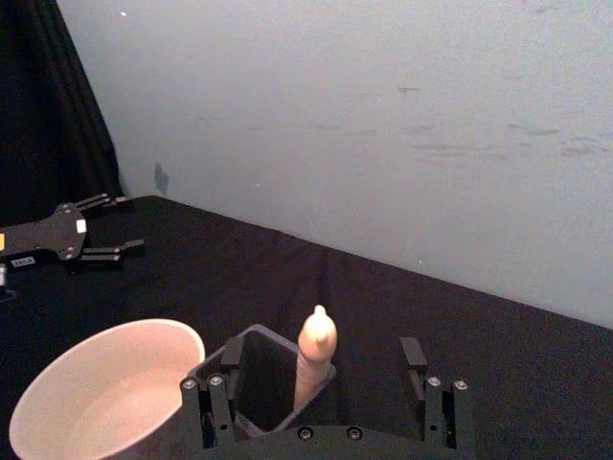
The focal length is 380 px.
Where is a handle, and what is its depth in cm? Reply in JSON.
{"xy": [317, 347], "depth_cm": 16.6}
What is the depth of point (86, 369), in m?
0.31
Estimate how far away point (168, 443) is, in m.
0.24
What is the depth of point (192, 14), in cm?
56.6
